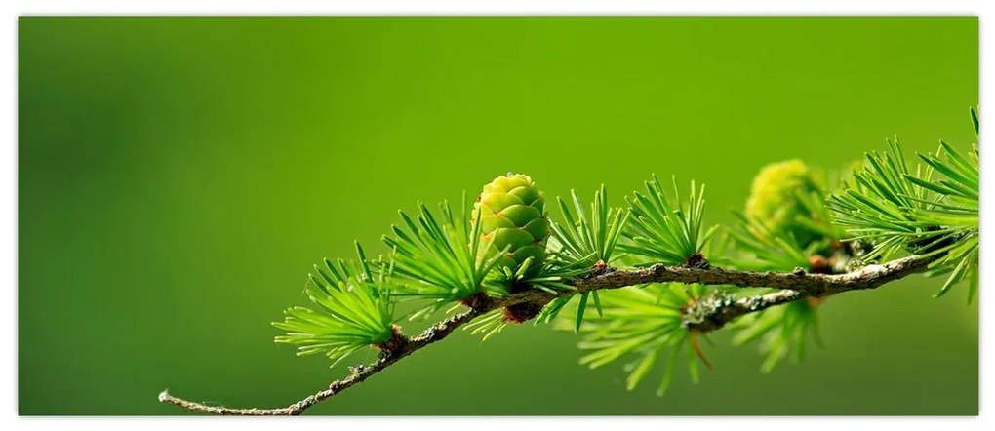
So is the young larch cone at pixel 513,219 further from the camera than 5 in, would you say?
yes

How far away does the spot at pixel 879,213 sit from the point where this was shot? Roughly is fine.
14 in

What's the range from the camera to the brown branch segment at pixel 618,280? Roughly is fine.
13 in

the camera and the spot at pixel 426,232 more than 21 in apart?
no

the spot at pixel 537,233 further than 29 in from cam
no

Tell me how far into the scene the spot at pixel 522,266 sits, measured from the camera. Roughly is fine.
12 in

